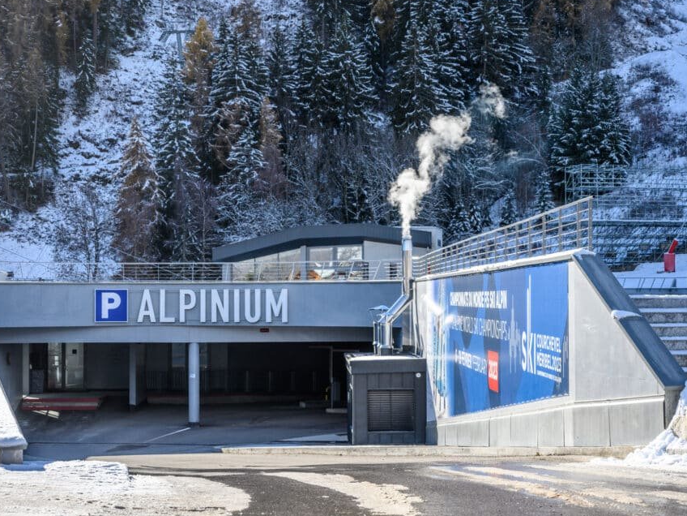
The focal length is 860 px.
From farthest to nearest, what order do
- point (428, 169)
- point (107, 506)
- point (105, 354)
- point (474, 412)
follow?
point (428, 169) > point (105, 354) > point (474, 412) > point (107, 506)

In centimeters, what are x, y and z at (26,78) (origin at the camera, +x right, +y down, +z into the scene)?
(-2268, -1283, 6053)

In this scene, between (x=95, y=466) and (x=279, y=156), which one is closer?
(x=95, y=466)

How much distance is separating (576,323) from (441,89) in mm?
45357

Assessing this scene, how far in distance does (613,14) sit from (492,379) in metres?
67.5

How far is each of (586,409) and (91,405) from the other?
83.2ft

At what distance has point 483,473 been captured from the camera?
28.0 ft

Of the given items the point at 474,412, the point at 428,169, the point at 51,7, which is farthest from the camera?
the point at 51,7

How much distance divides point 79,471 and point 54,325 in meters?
20.8

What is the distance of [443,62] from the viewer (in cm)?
5612

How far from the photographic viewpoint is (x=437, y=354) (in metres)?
18.8

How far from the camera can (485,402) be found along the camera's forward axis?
14701 millimetres

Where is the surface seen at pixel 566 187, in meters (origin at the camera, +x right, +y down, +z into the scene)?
(12.20, -3.84, 47.31)

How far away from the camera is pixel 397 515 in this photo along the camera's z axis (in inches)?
251

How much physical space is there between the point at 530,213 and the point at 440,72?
36.3 feet

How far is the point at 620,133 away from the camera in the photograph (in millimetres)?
51424

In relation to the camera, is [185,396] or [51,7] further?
[51,7]

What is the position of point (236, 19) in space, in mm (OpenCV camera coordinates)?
(-8726, -19544, 69853)

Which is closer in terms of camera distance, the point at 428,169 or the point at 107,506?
the point at 107,506

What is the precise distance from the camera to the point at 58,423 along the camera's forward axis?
28182mm

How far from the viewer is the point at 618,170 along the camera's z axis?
151 ft

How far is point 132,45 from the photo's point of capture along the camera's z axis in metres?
73.1

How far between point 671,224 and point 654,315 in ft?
84.1
